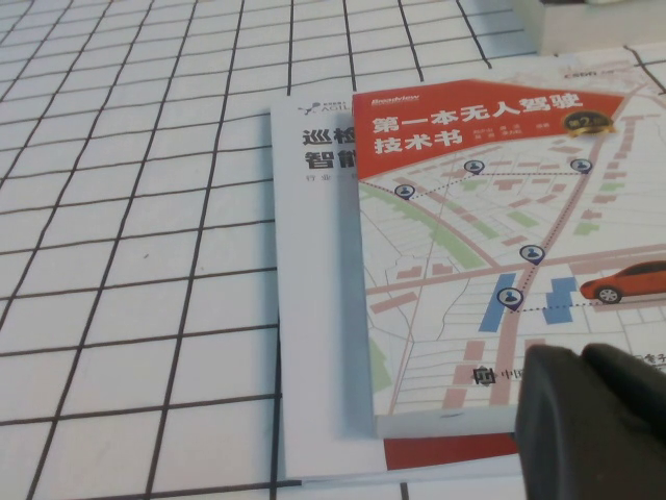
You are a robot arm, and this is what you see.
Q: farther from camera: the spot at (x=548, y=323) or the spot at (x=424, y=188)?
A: spot at (x=424, y=188)
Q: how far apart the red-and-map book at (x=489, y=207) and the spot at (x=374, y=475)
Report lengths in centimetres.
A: 15.2
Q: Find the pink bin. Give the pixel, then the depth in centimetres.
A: not visible
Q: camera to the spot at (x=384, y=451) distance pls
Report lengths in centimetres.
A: 25.0
